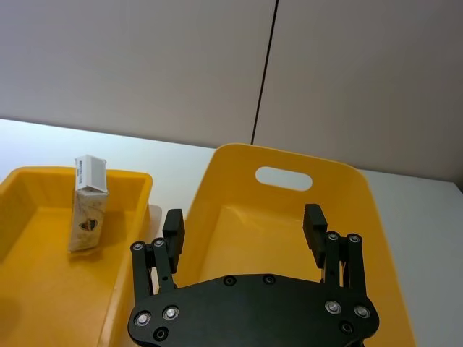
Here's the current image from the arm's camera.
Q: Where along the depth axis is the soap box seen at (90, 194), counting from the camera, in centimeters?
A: I'd say 31.1 centimeters.
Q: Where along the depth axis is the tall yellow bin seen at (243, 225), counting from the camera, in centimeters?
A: I'd say 43.1 centimeters.
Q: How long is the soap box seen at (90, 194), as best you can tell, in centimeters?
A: Somewhere around 11.7 centimeters.
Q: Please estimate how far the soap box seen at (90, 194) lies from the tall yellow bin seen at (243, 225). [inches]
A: The distance is about 8.6 inches.
